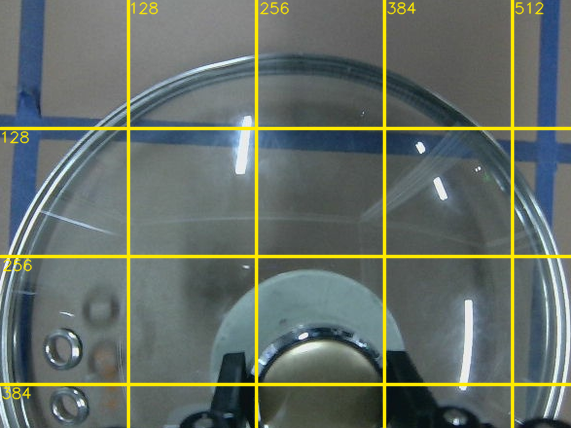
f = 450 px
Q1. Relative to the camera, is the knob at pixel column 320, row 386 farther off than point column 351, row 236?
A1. Nope.

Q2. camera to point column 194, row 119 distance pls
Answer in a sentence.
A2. The camera sees point column 194, row 119 at a depth of 0.200 m.

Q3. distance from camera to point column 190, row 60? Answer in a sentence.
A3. The distance from the camera to point column 190, row 60 is 0.201 m.

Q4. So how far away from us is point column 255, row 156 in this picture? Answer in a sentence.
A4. Along the camera's viewing axis, point column 255, row 156 is 0.204 m out.

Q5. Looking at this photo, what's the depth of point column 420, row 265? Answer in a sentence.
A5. Along the camera's viewing axis, point column 420, row 265 is 0.212 m out.

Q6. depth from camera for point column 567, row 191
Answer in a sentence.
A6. Point column 567, row 191 lies at roughly 0.223 m from the camera.

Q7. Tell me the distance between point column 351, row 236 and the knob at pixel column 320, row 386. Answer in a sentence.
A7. The real-world distance between point column 351, row 236 and the knob at pixel column 320, row 386 is approximately 0.086 m.

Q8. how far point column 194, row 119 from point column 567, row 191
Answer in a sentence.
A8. In the real scene, point column 194, row 119 and point column 567, row 191 are separated by 0.184 m, point to point.

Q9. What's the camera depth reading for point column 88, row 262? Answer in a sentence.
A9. The distance from the camera to point column 88, row 262 is 0.196 m.

